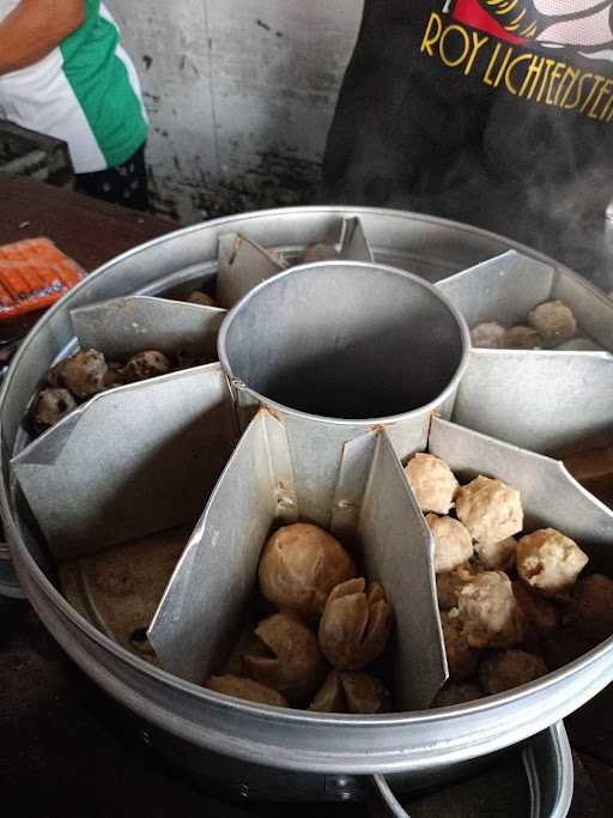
Next: depth of the central metal cylinder at pixel (x=344, y=340) minus depth of the metal divider panel at pixel (x=402, y=577).
A. 10.6 cm
B. 7.0 cm
C. 16.2 cm
C

Next: depth of the surface at (x=122, y=237) minus depth of the surface at (x=58, y=559).
A. 37.2 cm
B. 77.3 cm
A

Next: depth of the surface at (x=493, y=52) minus depth of the meatball at pixel (x=303, y=568).
A. 19.7 cm
B. 43.8 cm
C. 13.2 cm
D. 29.4 cm
D

How far away does the surface at (x=333, y=329) sit from the point where this was shot?
A. 70.9 cm
B. 152.5 cm
A

what's the real distance the central metal cylinder at pixel (x=344, y=340) to the metal divider panel at pixel (x=402, y=577)
A. 21.6 cm
B. 33.1 cm
A

How far apart are the surface at (x=493, y=52) and the meatball at pixel (x=303, y=568) in real space, point to point?
A. 25.0 cm
B. 11.9 cm
C. 5.6 cm
D. 52.6 cm
D

